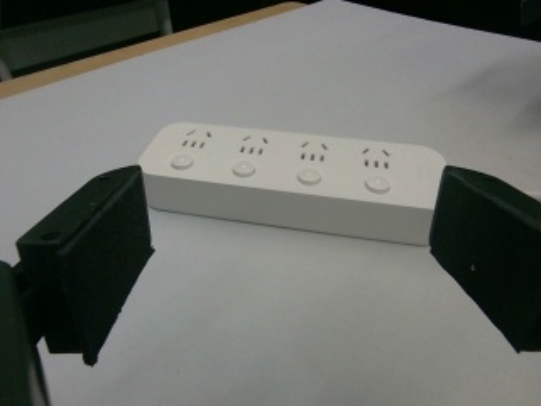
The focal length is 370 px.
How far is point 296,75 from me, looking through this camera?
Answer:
It's about 42.9 cm away.
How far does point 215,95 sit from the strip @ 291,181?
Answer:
It's about 20.1 cm.
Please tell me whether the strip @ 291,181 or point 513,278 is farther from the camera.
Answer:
The strip @ 291,181.
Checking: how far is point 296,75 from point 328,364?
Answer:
That's roughly 34.0 cm.
